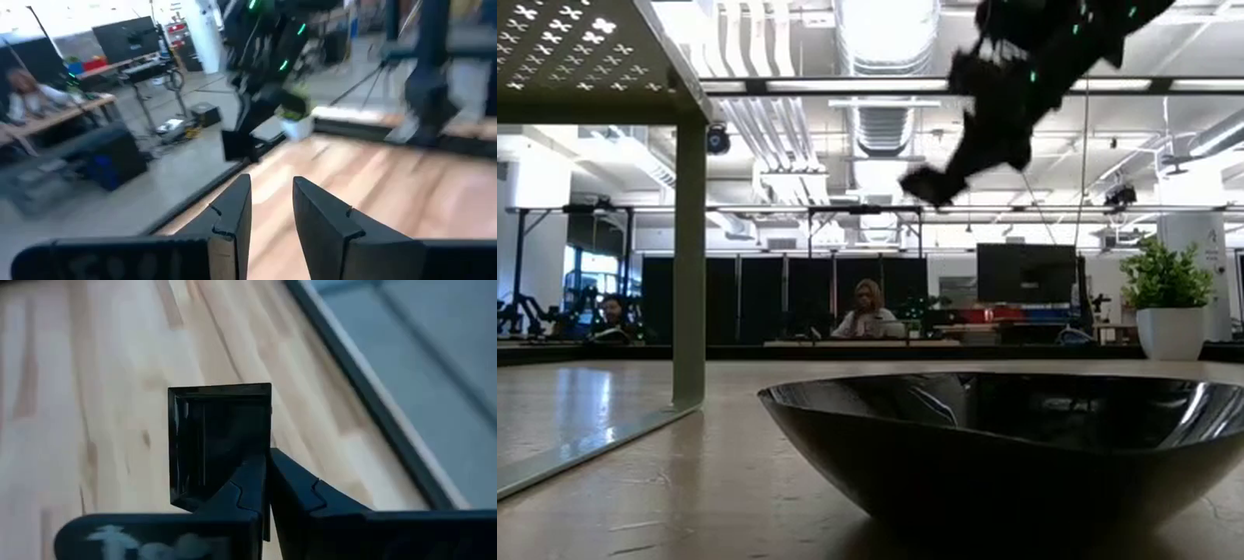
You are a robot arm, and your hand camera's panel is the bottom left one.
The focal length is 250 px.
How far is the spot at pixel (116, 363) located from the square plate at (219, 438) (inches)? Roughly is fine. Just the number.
12
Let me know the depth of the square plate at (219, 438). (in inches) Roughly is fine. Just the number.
5
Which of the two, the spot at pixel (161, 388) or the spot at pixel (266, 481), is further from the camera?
spot at pixel (161, 388)
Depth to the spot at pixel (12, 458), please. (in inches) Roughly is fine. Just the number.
12
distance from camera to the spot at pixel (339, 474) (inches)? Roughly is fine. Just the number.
12
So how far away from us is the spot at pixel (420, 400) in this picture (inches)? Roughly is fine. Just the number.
51
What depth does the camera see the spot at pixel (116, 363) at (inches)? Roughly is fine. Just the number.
14
